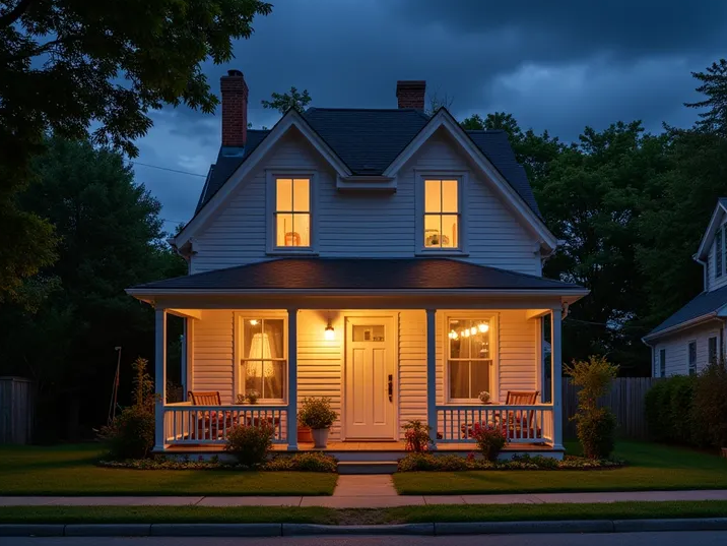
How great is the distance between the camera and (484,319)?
1958 cm

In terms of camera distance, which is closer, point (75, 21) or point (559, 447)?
point (75, 21)

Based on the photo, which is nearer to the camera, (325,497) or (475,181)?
(325,497)

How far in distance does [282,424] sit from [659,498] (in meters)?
8.26

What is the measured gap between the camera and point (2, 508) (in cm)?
1162

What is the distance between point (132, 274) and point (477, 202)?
16246 mm

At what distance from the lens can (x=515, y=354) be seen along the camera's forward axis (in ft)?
63.7

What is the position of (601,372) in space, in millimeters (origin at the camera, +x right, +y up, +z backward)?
(4457, -1863, -17092)

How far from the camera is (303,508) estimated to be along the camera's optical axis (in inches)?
458

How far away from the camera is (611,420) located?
17046mm

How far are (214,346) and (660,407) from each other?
1321cm

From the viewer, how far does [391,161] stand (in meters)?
20.2

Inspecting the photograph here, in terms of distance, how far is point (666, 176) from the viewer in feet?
122

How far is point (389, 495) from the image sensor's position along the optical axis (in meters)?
13.2

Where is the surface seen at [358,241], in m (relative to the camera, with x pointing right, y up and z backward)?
(-0.10, 0.68, -19.83)

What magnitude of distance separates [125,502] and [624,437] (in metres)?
19.1

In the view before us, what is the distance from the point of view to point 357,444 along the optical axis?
59.3 feet

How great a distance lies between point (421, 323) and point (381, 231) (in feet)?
7.29

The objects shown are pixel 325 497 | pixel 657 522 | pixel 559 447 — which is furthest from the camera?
pixel 559 447

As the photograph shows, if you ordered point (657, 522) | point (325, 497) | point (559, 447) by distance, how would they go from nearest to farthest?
point (657, 522) → point (325, 497) → point (559, 447)

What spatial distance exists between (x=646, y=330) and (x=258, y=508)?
1277 inches

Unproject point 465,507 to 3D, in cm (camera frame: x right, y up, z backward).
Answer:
(131, -300, -1169)
